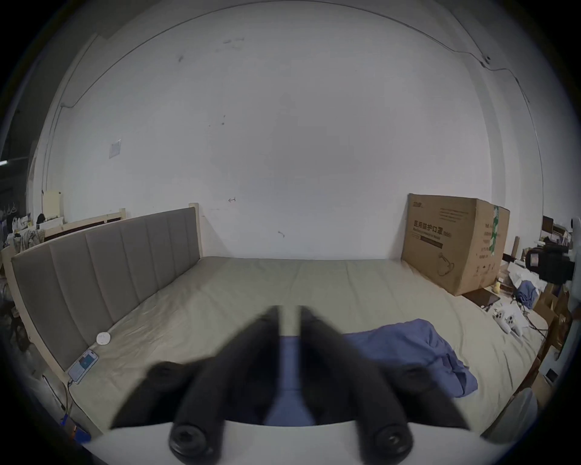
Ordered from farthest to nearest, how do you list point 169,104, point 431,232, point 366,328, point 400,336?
point 169,104 → point 431,232 → point 366,328 → point 400,336

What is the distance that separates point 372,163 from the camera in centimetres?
101.3

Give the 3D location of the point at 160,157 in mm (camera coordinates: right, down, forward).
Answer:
(-1020, -591, 1010)

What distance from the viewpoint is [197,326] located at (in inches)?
18.23

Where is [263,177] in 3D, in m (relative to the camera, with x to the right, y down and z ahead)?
(-0.173, -0.358, 1.054)

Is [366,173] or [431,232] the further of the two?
[366,173]

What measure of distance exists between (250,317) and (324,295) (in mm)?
326

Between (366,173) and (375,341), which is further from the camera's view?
(366,173)

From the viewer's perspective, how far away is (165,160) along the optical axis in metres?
1.017

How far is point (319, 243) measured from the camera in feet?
3.735

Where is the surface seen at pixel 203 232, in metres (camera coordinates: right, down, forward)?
(-0.624, -0.009, 1.134)

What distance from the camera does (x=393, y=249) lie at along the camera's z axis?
114.3cm

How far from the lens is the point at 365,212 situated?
1.088 m

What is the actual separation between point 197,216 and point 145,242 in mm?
535

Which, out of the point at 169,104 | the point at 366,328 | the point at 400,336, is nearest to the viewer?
the point at 400,336

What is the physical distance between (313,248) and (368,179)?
60.2 cm

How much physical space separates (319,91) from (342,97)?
0.166m

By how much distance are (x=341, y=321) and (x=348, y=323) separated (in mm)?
26

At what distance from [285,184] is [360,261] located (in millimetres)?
716

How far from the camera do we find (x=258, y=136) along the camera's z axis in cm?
99.4

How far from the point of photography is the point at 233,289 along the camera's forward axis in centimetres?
72.7

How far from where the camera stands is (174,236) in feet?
2.644

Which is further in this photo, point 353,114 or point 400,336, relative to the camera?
point 353,114
